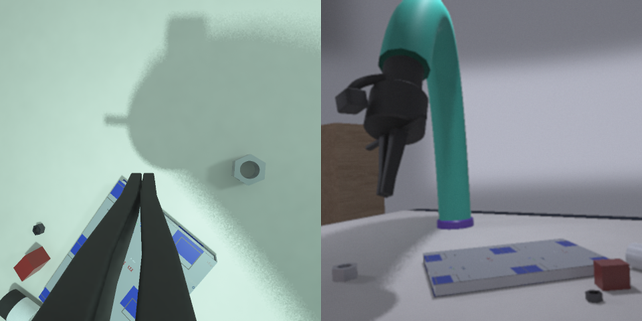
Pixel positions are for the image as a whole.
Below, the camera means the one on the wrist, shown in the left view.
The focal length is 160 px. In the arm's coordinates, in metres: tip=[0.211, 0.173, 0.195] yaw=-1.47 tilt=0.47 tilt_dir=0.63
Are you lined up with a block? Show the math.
Block: at (31, 263)
Spot straight below the gripper: (171, 173)
Gap right in the image ~ -0.213 m
Gap up in the image ~ -0.140 m
Image right, in the arm's axes = (cos(yaw), sin(yaw)) = (cos(-1.47), sin(-1.47)) = (0.101, -0.995)
Image up, in the arm's axes = (-sin(yaw), cos(yaw)) = (0.995, 0.101)
Move = gap right * image right + gap up * image up = -0.213 * (0.101, -0.995) + (-0.140) * (0.995, 0.101) = (-0.161, 0.198) m
New position = tip + move = (0.211, 0.173) + (-0.161, 0.198) = (0.050, 0.371) m
Length of the move = sqrt((-0.161)**2 + 0.198**2) = 0.255 m
Lined up (within 0.02 m)? 0.255 >= 0.02, so no
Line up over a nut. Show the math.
Nut: at (257, 169)
Spot straight below the gripper: (171, 173)
Gap right in the image ~ 0.105 m
Gap up in the image ~ 0.005 m
Image right, in the arm's axes = (cos(yaw), sin(yaw)) = (cos(-1.47), sin(-1.47)) = (0.101, -0.995)
Image up, in the arm's axes = (-sin(yaw), cos(yaw)) = (0.995, 0.101)
Move = gap right * image right + gap up * image up = 0.105 * (0.101, -0.995) + 0.005 * (0.995, 0.101) = (0.016, -0.104) m
New position = tip + move = (0.211, 0.173) + (0.016, -0.104) = (0.227, 0.069) m
Length of the move = sqrt(0.016**2 + (-0.104)**2) = 0.105 m
Already lined up (within 0.02 m)? 0.105 >= 0.02, so no
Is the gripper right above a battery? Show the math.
Battery: at (16, 307)
Spot straight below the gripper: (171, 173)
Gap right in the image ~ -0.247 m
Gap up in the image ~ -0.215 m
Image right, in the arm's axes = (cos(yaw), sin(yaw)) = (cos(-1.47), sin(-1.47)) = (0.101, -0.995)
Image up, in the arm's axes = (-sin(yaw), cos(yaw)) = (0.995, 0.101)
Move = gap right * image right + gap up * image up = -0.247 * (0.101, -0.995) + (-0.215) * (0.995, 0.101) = (-0.239, 0.224) m
New position = tip + move = (0.211, 0.173) + (-0.239, 0.224) = (-0.028, 0.397) m
Length of the move = sqrt((-0.239)**2 + 0.224**2) = 0.328 m
Lined up (within 0.02 m)? 0.328 >= 0.02, so no
